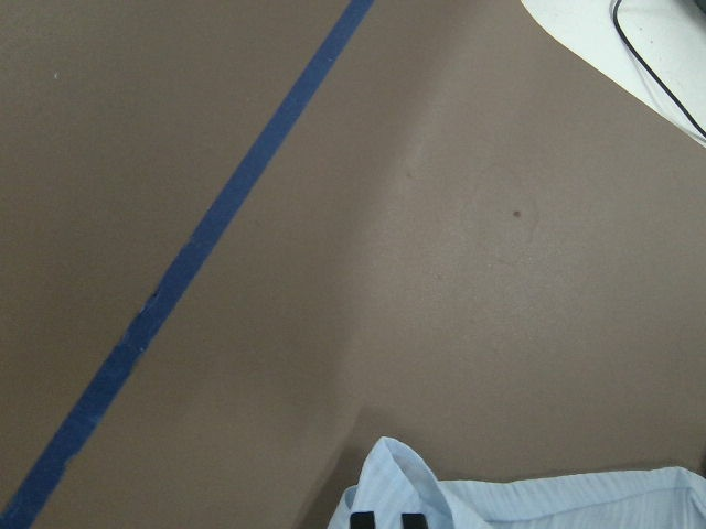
Prompt: If you measured straight from the spot at (610, 162) to the spot at (393, 153) with a ruler, what would you get? In centimeters, please.
Response: about 13.1 cm

Prompt: If you measured straight from the spot at (196, 245) to the spot at (214, 224) with a ruler, what would you get? In centimeters, please.
Response: about 1.1 cm

Prompt: If you measured straight from the spot at (303, 78) to the spot at (152, 446) with a ruler, what would you get? In centimeters, please.
Response: about 16.9 cm

Prompt: Which is closest to the camera between the spot at (152, 446) and the spot at (484, 93)?
Response: the spot at (152, 446)

Prompt: Give me the range from the camera to the spot at (610, 162). In centimeters, please.
Response: about 28.5 cm

Prompt: Compute the depth of the spot at (303, 78) in camera coordinates. In centimeters, please.
Response: about 23.8 cm

Prompt: The spot at (214, 224): more than 9.9 cm from the lens or not?
Response: yes

Prompt: Of the spot at (393, 153) and the spot at (196, 245), is the latter farther from the camera?
Response: no

